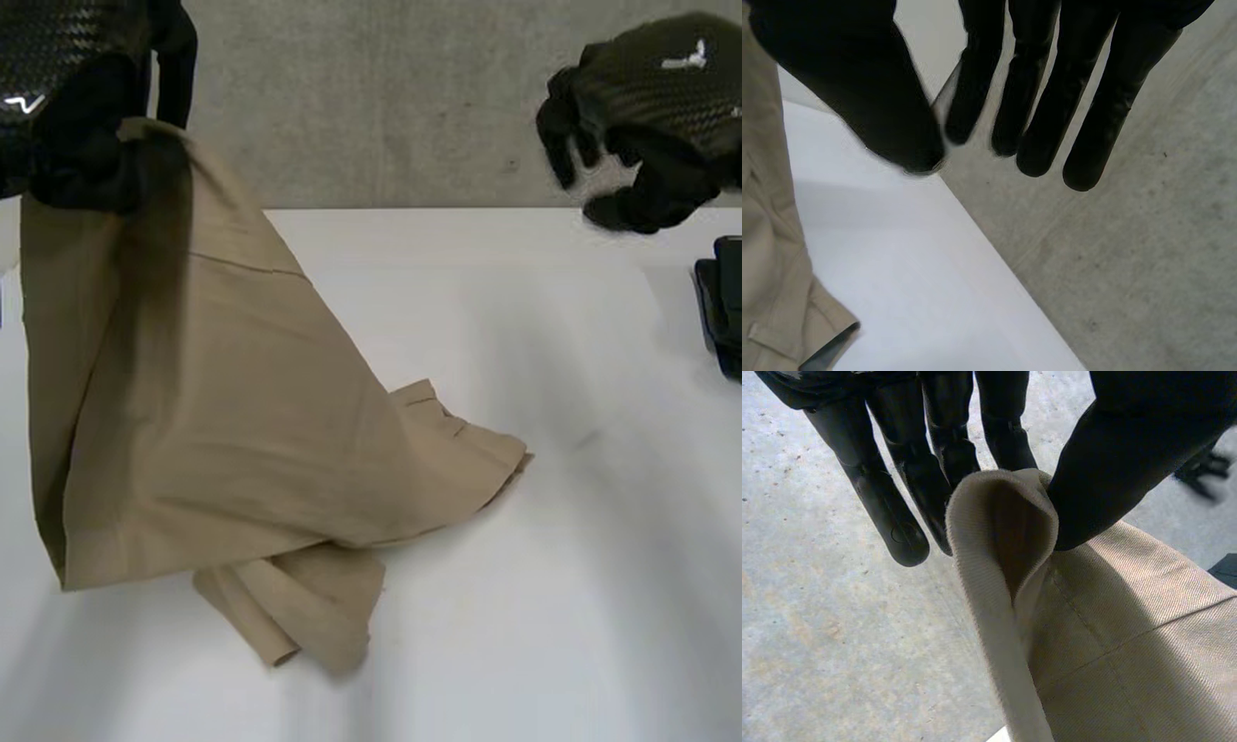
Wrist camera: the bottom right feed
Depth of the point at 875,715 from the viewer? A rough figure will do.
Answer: 65 cm
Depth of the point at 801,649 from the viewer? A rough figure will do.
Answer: 63 cm
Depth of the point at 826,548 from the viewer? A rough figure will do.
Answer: 67 cm
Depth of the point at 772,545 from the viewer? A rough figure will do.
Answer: 64 cm
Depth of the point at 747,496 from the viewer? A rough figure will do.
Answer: 64 cm
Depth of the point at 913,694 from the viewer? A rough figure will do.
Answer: 68 cm
